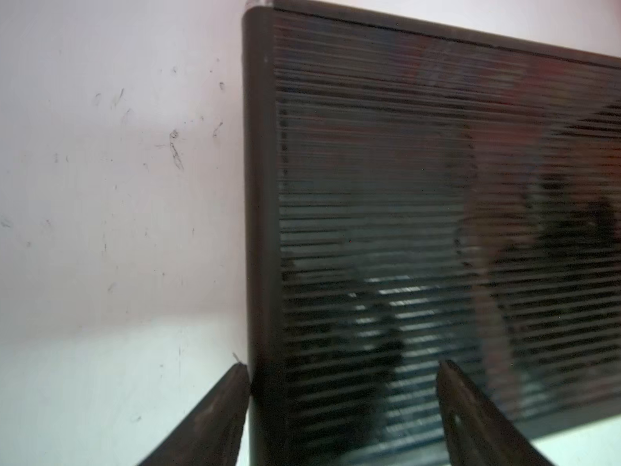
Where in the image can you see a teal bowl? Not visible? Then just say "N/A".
N/A
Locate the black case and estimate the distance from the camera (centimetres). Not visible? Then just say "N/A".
(450, 203), 12.4 cm
